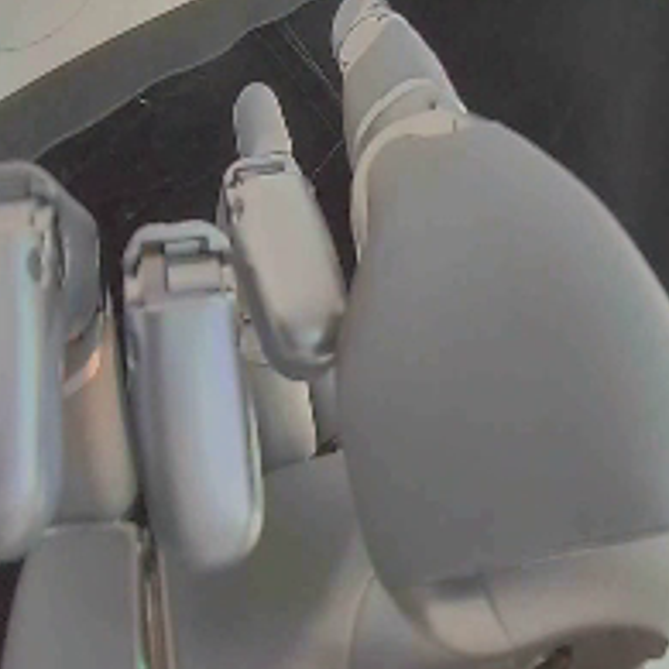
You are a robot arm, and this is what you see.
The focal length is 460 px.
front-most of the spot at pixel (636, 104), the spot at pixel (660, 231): the spot at pixel (636, 104)
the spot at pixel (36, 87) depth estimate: 20 cm
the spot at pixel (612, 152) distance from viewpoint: 82 cm
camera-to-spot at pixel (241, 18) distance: 32 cm
